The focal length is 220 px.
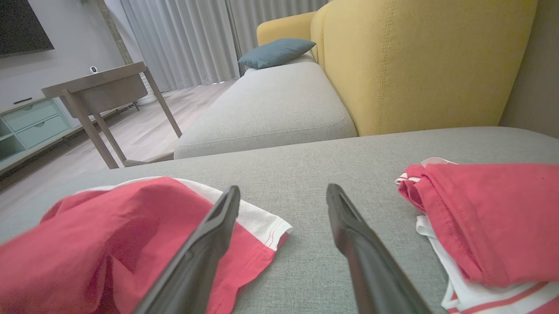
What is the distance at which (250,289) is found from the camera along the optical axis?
0.19 metres

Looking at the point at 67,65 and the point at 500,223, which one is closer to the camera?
the point at 500,223

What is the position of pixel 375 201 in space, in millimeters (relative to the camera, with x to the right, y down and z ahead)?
(113, 32, 252)

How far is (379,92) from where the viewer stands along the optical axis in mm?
489

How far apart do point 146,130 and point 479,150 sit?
2384 millimetres

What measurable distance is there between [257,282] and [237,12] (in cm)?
387.4

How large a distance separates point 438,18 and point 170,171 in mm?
584

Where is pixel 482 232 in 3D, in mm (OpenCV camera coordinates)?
(161, 46, 164)

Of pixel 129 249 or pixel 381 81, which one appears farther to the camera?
pixel 381 81

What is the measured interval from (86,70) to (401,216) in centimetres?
360.4

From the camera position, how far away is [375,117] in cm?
52.8

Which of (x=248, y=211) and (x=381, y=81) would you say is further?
(x=381, y=81)

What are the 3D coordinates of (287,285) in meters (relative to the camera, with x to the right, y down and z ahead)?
(0.007, 0.099, 0.190)

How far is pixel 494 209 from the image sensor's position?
0.17m

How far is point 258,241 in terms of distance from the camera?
0.22 m

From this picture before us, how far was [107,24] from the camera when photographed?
271.9cm

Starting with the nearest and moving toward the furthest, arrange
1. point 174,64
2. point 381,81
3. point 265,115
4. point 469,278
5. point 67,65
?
point 469,278 < point 381,81 < point 265,115 < point 67,65 < point 174,64

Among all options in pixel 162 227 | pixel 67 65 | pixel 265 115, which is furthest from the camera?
pixel 67 65

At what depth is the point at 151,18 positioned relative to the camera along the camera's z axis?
3.21m

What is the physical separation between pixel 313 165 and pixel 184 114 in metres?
2.31

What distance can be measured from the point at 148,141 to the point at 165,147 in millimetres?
321

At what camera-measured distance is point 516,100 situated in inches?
17.55

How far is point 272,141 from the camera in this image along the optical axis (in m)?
0.60
